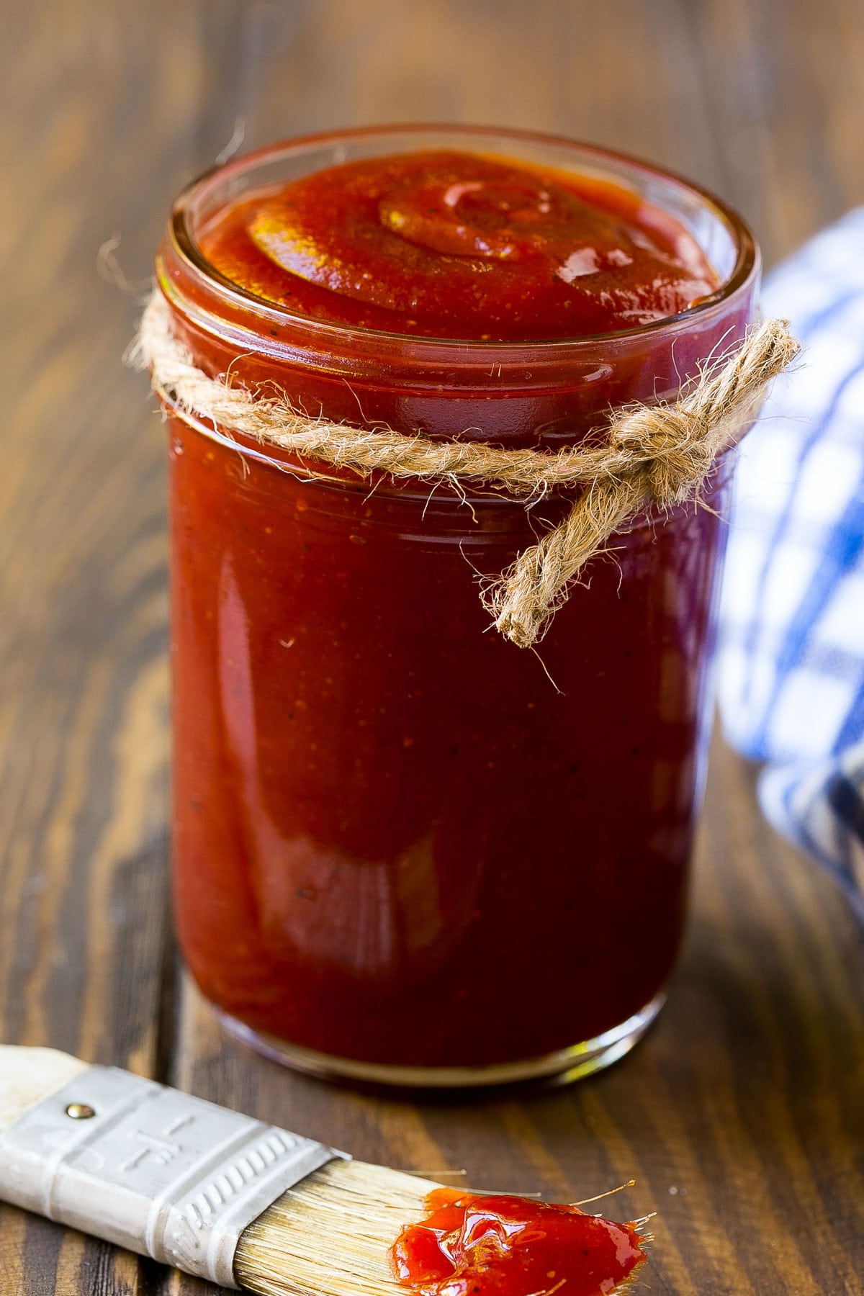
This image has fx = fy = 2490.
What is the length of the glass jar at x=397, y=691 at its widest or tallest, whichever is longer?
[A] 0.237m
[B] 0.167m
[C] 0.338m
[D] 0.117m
D
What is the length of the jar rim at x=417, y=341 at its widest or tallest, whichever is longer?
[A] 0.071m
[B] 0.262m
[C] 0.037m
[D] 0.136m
A
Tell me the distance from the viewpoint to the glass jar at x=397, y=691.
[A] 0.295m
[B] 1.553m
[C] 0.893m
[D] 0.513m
A
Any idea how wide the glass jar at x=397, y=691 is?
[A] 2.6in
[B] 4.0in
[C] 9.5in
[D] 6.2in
A
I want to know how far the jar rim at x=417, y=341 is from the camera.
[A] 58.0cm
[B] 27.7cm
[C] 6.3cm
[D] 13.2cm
B
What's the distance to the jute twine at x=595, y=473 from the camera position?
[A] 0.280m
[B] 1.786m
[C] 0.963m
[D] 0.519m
A
